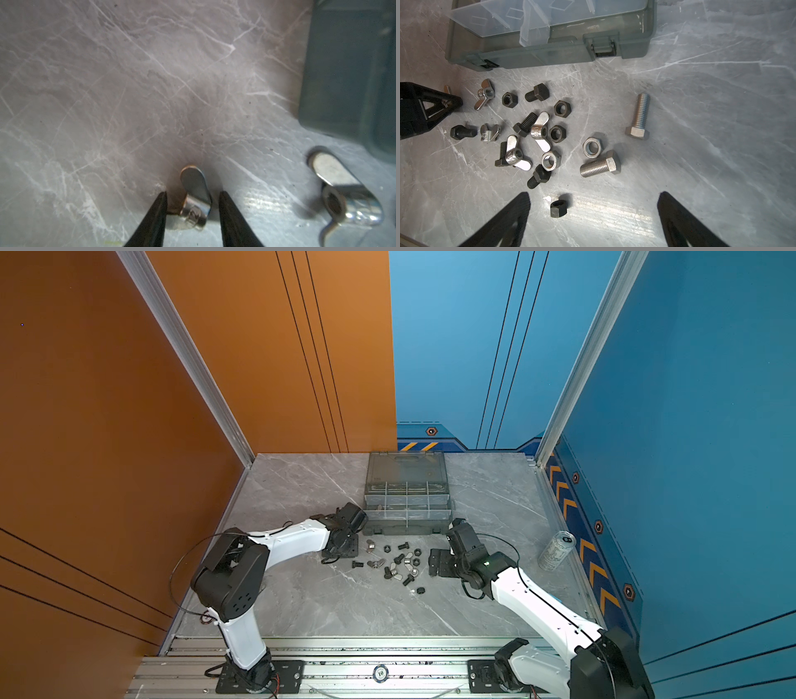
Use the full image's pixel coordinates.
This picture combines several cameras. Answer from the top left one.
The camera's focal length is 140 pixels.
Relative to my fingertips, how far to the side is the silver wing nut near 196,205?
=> For the fingers to line up with the silver wing nut near 196,205, the hand should shift 0.3 centimetres right.
